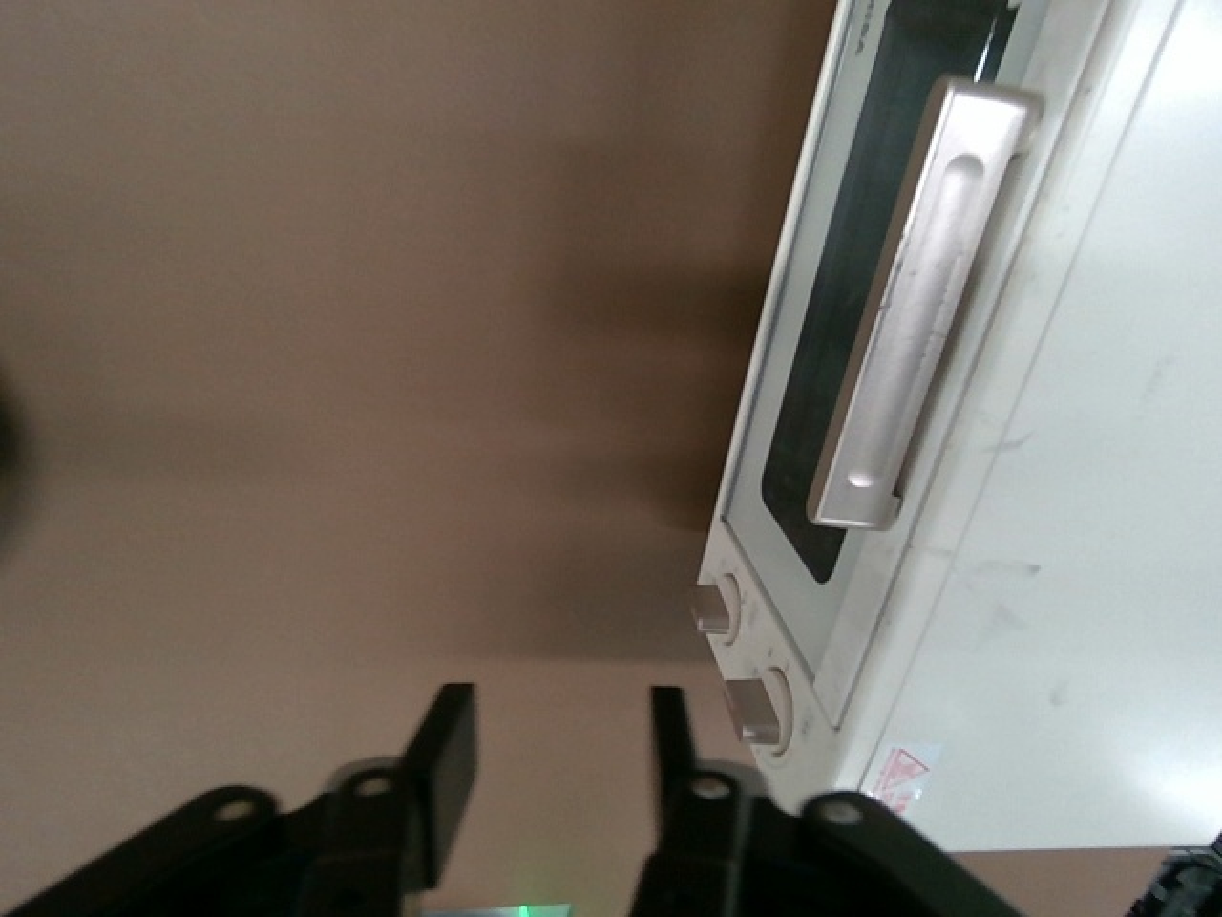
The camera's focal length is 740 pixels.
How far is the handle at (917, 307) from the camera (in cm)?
20.8
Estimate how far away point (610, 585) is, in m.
0.464
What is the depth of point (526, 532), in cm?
43.7
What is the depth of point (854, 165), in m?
0.298
